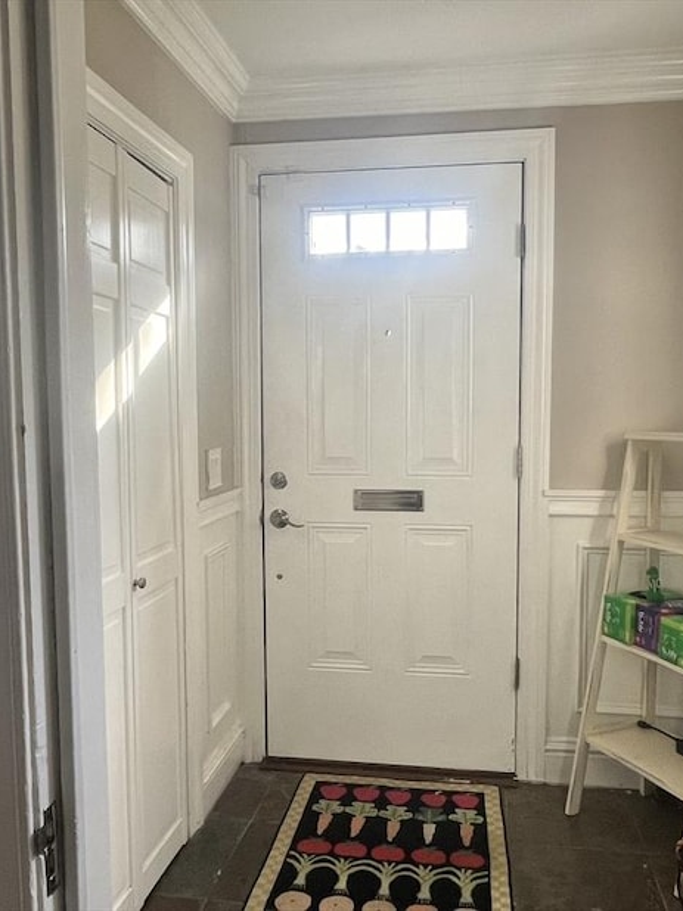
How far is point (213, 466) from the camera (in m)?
2.326
